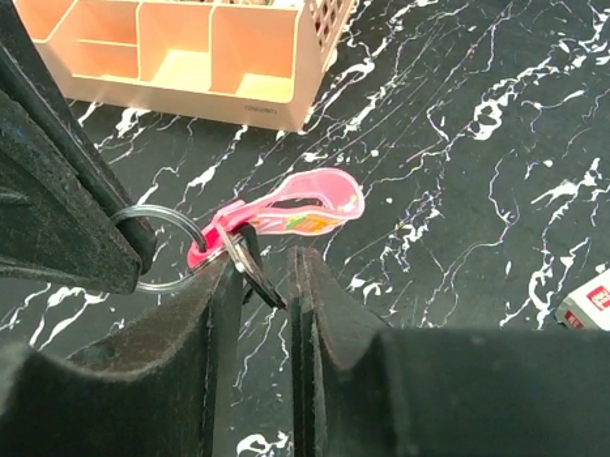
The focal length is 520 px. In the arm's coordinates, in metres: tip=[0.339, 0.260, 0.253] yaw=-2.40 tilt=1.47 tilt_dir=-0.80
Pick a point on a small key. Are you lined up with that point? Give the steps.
Small key: pixel (243, 248)
Going straight down, the gripper lands at: (363, 412)
Offset right in the image ≈ -0.002 m
Offset up in the image ≈ -0.002 m
Image right, in the arm's axes = (cos(yaw), sin(yaw)) = (cos(-2.40), sin(-2.40)) = (-0.737, -0.675)
Image up, in the arm's axes = (-sin(yaw), cos(yaw)) = (0.675, -0.737)
Move = offset right × image right + offset up × image up = -0.002 × (-0.737, -0.675) + (-0.002) × (0.675, -0.737) = (0.000, 0.003) m
New position = tip + move = (0.339, 0.260) + (0.000, 0.003) = (0.339, 0.263) m
Distance to move = √(0.000² + 0.003²) = 0.003 m
Lined up (within 0.02 m)? 0.003 < 0.02, so yes
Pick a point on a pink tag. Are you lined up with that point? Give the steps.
Pink tag: pixel (231, 216)
Going straight down, the gripper lands at: (363, 412)
Offset right in the image ≈ -0.008 m
Offset up in the image ≈ 0.011 m
Image right, in the arm's axes = (cos(yaw), sin(yaw)) = (cos(-2.40), sin(-2.40)) = (-0.737, -0.675)
Image up, in the arm's axes = (-sin(yaw), cos(yaw)) = (0.675, -0.737)
Move = offset right × image right + offset up × image up = -0.008 × (-0.737, -0.675) + 0.011 × (0.675, -0.737) = (0.013, -0.003) m
New position = tip + move = (0.339, 0.260) + (0.013, -0.003) = (0.352, 0.257) m
Distance to move = √(0.013² + (-0.003)²) = 0.013 m
Lined up (within 0.02 m)? 0.013 < 0.02, so yes
